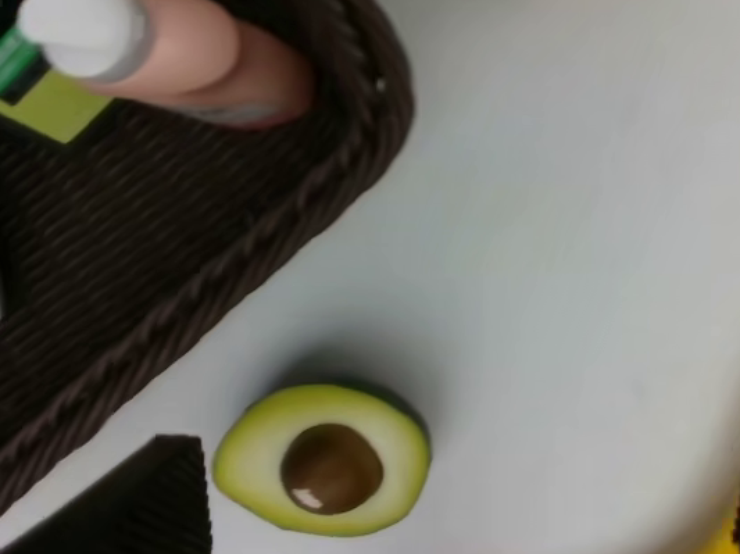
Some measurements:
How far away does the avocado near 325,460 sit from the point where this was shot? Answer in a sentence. The avocado near 325,460 is at a depth of 30.4 cm.
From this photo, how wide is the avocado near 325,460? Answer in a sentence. The span of the avocado near 325,460 from edge to edge is 8.3 cm.
